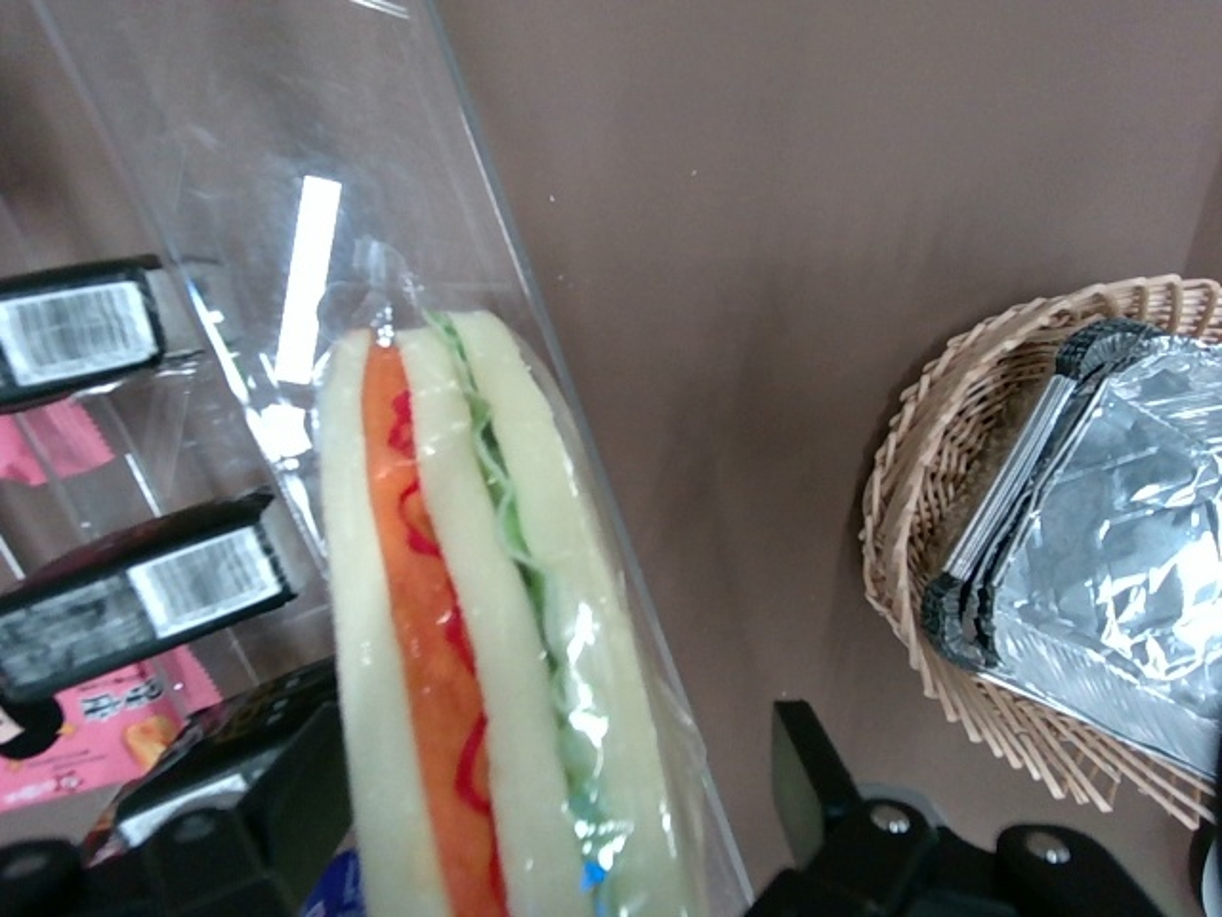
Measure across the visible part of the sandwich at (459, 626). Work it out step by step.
Actual span ~ 5.3 cm
Opposite edges: (336, 640), (626, 608)
Apparent span = sqrt((626 - 336)**2 + (640 - 608)**2) = 292 px
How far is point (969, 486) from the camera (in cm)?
35.2
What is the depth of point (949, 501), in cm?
36.4
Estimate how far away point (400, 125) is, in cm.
30.2
